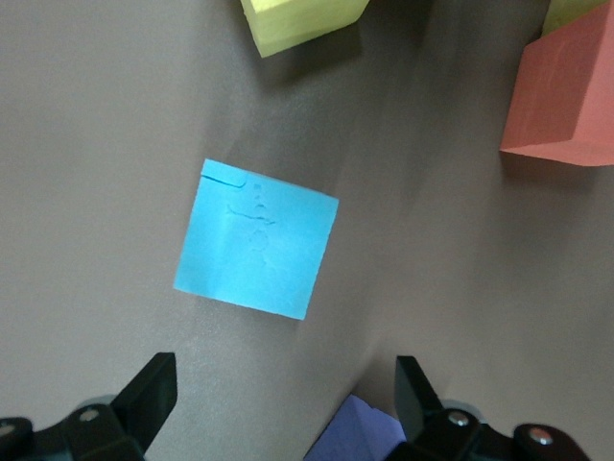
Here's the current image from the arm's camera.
which way to nudge the arm for the orange block at [561, 110], left or right Right
The light blue block at [259, 230], left of the hand or right of it? Left
Question for the scene: gripper goes 1 cm ahead in its facing direction — is the yellow block at [282, 24] still beyond it? Write 1 for yes and 0 for no. 1
What's the forward offset of the orange block at [561, 110] from the fingertips along the tool axis? 2.9 cm
Report the horizontal and vertical correction that brings the gripper in line with the yellow block at [282, 24]. Left 0.2 cm; up 15.8 cm
Find the depth of the light blue block at [259, 230]. 16.5 cm
